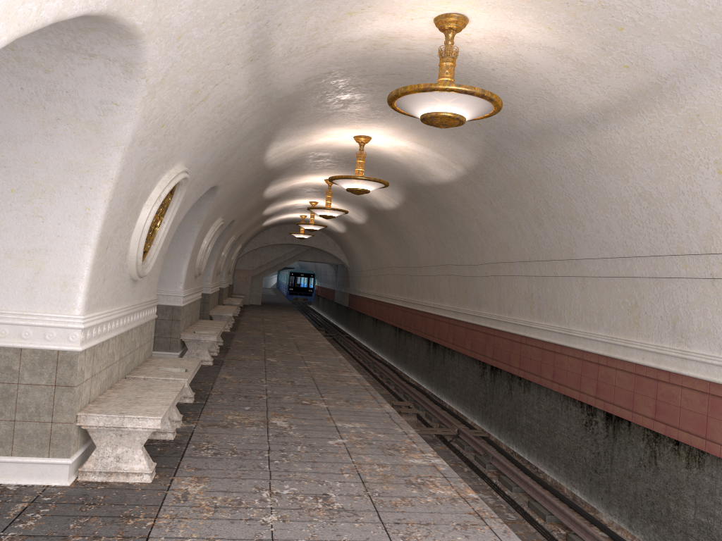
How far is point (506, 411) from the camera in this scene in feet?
35.9

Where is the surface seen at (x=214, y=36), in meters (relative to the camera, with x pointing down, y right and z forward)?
(-1.56, -0.98, 4.17)

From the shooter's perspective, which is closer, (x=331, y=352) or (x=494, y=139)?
(x=494, y=139)

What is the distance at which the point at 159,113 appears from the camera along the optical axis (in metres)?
4.48

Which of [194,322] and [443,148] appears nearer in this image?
[443,148]

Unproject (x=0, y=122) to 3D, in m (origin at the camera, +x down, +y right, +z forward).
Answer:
(-0.96, -2.34, 4.06)

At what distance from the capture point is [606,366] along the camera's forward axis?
780 centimetres

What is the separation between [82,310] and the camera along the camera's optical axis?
15.0ft

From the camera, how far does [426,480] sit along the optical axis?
533cm

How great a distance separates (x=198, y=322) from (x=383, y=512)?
30.2 ft

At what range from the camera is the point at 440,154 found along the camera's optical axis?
1002 centimetres

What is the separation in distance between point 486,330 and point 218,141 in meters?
6.93

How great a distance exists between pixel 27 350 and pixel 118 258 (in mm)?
1128

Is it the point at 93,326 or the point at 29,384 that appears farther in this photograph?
the point at 93,326

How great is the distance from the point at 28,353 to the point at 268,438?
8.34 feet

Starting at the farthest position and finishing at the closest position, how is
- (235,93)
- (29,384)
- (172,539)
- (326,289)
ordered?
(326,289)
(235,93)
(29,384)
(172,539)

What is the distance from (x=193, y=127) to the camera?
5567 mm

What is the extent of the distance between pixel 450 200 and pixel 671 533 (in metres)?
6.83

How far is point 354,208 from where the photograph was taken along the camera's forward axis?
18781 millimetres

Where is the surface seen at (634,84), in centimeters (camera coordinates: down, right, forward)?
(-162, 238, 544)

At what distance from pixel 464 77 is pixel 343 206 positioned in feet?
41.7

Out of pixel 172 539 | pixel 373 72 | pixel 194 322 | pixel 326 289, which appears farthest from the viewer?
pixel 326 289

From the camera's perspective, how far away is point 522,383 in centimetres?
1040
